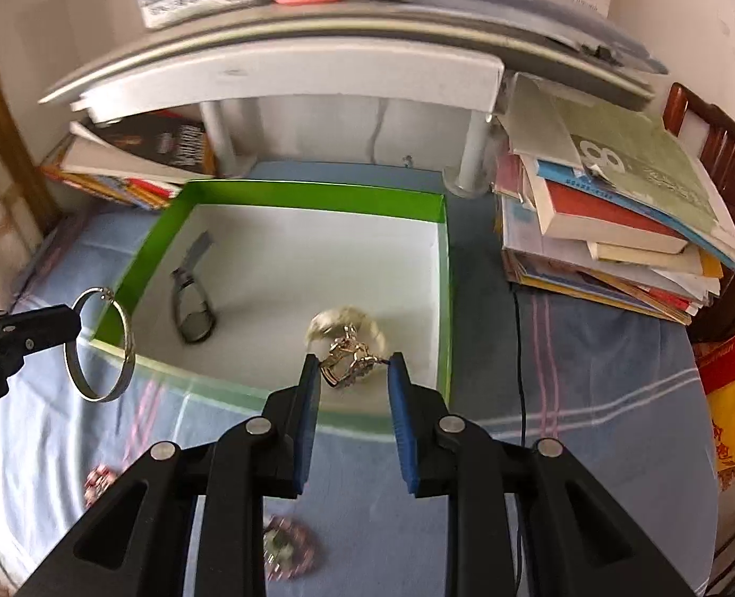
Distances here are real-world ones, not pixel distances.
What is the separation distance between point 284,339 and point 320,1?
0.27 metres

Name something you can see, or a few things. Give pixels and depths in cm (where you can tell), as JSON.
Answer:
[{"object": "small gold ornament", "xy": [345, 360], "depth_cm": 12.2}, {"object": "black cable", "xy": [519, 360]}, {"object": "box", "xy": [307, 189], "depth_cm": 30.0}, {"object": "pink bead bracelet", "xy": [286, 545]}]

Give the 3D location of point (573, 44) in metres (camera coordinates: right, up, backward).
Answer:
(0.110, 0.129, -0.105)

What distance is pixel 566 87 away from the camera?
118 millimetres

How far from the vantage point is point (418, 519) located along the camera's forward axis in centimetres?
20.2

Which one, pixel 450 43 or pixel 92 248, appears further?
pixel 92 248

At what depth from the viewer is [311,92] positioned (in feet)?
0.42

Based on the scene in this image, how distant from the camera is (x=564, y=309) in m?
0.29

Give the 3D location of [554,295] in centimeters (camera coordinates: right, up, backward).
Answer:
(19.1, 0.1, -29.5)

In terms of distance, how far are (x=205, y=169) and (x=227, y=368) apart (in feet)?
0.88

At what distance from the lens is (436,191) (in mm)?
418

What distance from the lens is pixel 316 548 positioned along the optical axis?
0.19 metres

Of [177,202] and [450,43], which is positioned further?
[177,202]

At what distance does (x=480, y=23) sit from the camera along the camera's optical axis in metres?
0.11

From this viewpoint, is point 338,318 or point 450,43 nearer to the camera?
point 450,43

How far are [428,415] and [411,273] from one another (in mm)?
248

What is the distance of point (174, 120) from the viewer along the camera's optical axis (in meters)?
0.38

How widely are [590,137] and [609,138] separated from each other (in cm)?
2.9
